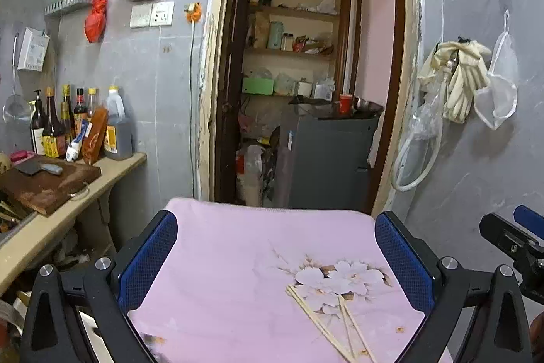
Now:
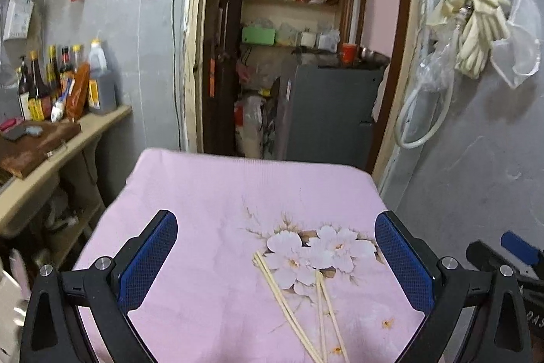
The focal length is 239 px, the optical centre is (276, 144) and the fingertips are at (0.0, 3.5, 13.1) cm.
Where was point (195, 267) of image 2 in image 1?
[238, 299]
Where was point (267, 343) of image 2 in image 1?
[310, 352]
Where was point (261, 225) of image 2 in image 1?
[288, 263]
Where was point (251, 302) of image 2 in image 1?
[291, 323]
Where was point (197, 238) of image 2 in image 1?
[235, 276]
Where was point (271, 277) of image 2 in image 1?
[304, 303]
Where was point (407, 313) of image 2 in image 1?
[415, 320]
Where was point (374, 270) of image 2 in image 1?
[384, 291]
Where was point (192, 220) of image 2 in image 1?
[229, 262]
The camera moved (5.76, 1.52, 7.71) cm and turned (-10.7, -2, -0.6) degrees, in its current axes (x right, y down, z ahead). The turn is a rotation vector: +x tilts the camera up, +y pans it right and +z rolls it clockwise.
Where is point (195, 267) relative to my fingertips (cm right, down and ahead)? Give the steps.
In image 1: (238, 299)
Lens distortion: too large to triangulate
Estimated depth ≈ 26.5 cm
Right of the camera ≈ -10.4 cm
Down from the camera ≈ 15.8 cm
From the fingertips = (right, down, depth) - fingertips = (-10.4, 15.8, 26.5) - (0.0, 3.5, 13.1) = (-10.4, 12.3, 13.4) cm
Between the fingers? no
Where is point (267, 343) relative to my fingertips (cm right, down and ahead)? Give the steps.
In image 1: (310, 352)
Lens distortion: too large to triangulate
Estimated depth ≈ 18.4 cm
Right of the camera ≈ -0.9 cm
Down from the camera ≈ 20.7 cm
From the fingertips = (right, down, depth) - fingertips = (-0.9, 20.7, 18.4) - (0.0, 3.5, 13.1) = (-0.9, 17.2, 5.3) cm
Between the fingers? no
